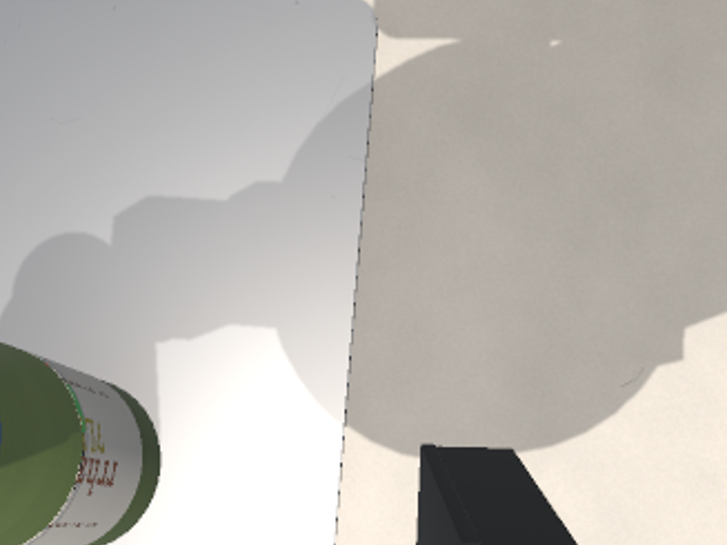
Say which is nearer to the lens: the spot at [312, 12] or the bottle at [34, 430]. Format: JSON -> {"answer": "bottle at [34, 430]"}
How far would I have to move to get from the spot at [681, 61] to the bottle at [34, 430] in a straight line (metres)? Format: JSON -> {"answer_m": 0.179}
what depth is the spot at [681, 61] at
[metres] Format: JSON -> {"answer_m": 0.272}
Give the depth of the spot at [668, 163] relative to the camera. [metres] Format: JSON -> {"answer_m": 0.267}
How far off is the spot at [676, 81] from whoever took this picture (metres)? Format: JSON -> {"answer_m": 0.271}
